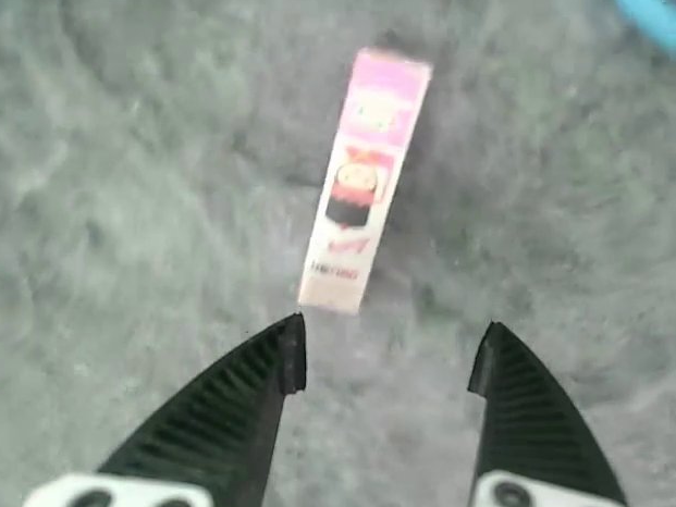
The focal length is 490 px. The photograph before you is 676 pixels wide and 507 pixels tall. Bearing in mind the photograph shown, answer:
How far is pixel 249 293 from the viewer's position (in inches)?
5.74

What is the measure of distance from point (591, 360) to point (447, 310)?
4.9 cm

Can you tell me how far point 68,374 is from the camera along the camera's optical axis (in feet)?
0.529

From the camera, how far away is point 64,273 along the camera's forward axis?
5.64 inches

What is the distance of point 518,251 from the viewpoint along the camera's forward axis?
13.8cm

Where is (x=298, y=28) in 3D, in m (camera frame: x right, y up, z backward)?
(-0.009, 0.051, -0.112)

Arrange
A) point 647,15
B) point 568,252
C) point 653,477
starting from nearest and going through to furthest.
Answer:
point 647,15 → point 568,252 → point 653,477

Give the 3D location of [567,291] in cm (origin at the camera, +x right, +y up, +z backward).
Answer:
(6.6, -1.1, -14.3)

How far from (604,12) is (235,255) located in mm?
107

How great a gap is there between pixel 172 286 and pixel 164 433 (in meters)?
0.063

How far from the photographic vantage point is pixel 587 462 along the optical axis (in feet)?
0.273

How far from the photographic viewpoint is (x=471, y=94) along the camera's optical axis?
0.118 m

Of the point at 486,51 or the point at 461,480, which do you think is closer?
the point at 486,51

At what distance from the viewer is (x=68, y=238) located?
13.8 centimetres

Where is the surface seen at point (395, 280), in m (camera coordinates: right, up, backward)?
(0.017, -0.008, -0.143)

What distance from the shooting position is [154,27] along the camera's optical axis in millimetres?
113

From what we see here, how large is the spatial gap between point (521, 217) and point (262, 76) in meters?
0.076

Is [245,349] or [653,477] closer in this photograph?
[245,349]

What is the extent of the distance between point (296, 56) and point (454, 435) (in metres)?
0.131

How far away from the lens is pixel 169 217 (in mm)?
135

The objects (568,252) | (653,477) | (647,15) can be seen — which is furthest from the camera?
(653,477)

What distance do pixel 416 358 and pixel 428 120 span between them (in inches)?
2.91

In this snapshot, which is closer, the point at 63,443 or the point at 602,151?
the point at 602,151
